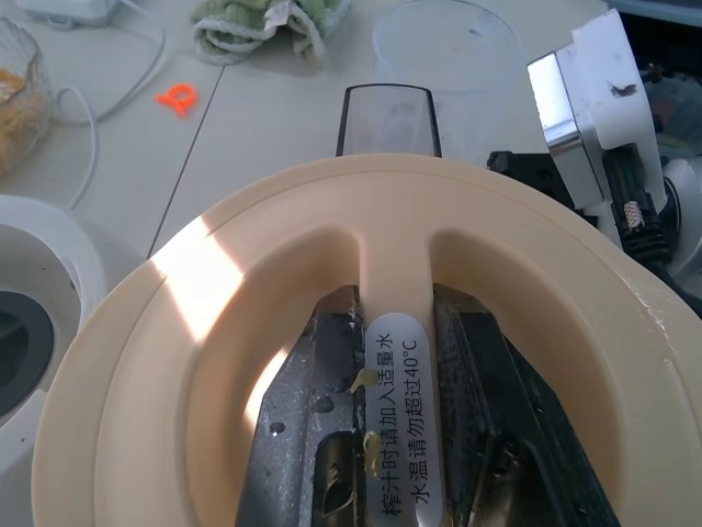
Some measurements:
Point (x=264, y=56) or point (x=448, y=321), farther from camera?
point (x=264, y=56)

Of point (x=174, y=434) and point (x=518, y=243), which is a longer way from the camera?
point (x=518, y=243)

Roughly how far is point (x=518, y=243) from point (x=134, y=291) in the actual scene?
about 8.8 centimeters

